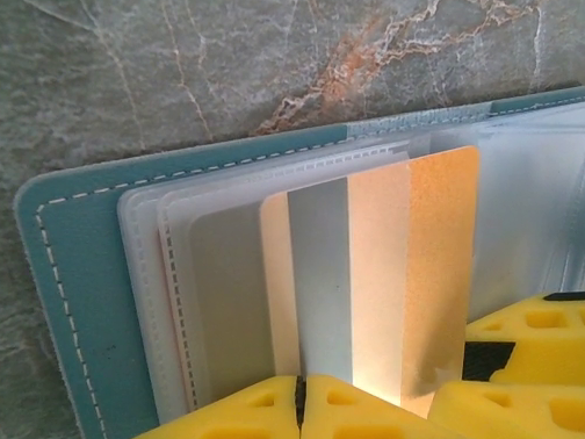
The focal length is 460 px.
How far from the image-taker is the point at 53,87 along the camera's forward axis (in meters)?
0.07

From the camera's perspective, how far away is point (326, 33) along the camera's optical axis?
8.5 centimetres

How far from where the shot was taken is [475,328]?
0.12m

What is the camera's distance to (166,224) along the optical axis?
0.07m

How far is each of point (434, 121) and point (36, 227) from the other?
0.275ft

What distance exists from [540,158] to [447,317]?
0.06 metres

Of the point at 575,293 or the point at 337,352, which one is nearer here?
the point at 337,352

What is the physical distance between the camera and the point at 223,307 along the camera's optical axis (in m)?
0.08

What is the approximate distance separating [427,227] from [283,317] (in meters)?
0.04

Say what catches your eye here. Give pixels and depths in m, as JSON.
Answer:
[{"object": "credit card", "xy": [391, 265], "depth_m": 0.097}]

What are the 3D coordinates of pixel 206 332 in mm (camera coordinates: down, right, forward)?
(20, -16, 82)

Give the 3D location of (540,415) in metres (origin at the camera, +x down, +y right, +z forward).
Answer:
(0.038, 0.049, 0.088)

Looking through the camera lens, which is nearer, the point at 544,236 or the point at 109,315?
the point at 109,315

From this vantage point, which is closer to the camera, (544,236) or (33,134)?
(33,134)

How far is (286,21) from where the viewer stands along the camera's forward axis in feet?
0.27

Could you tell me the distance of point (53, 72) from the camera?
64 mm

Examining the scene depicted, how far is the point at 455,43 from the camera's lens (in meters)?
0.10

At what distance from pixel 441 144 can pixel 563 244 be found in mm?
76
